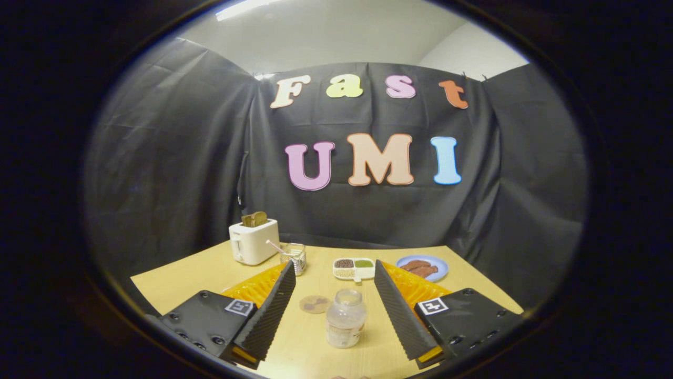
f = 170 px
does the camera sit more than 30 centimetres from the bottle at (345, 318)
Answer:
No
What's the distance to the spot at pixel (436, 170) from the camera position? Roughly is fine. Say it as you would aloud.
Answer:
Seventy-nine centimetres
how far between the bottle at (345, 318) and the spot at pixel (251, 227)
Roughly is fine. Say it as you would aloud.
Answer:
Fifty-five centimetres
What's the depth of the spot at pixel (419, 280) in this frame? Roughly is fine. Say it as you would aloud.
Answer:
Ten centimetres
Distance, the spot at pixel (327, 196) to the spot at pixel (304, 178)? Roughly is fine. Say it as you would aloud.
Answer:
Nineteen centimetres
